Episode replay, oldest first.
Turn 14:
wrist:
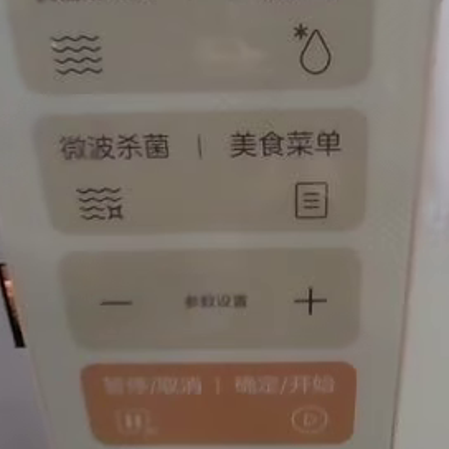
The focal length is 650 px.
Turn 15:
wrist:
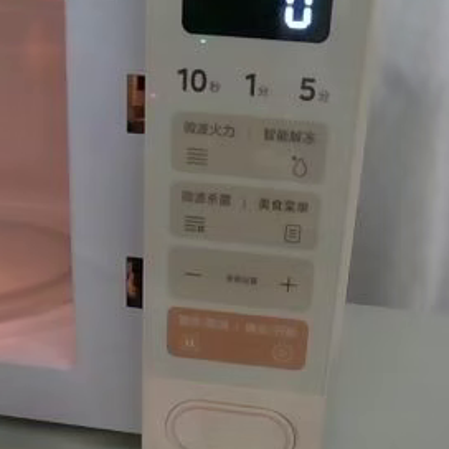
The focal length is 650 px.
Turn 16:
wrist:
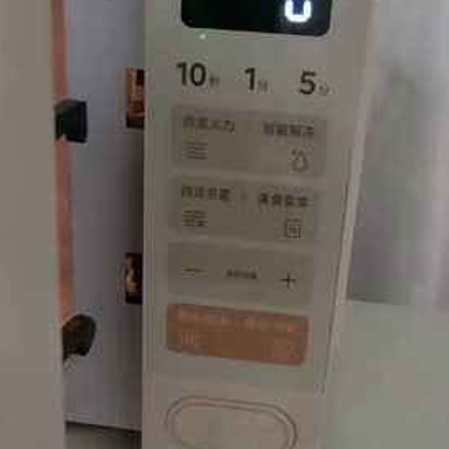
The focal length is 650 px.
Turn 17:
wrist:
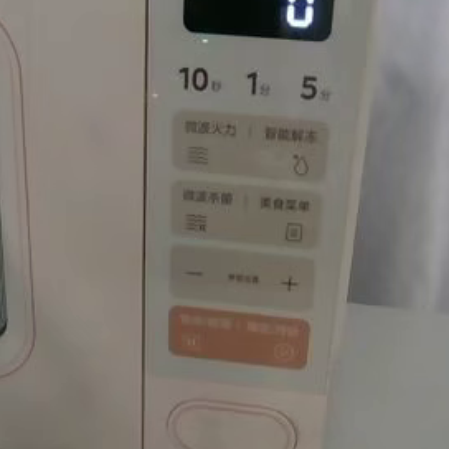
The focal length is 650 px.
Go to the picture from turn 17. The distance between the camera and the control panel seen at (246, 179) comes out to 25 centimetres.
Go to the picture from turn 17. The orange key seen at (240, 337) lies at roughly 27 centimetres from the camera.
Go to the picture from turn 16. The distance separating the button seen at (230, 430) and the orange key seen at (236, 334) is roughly 5 centimetres.
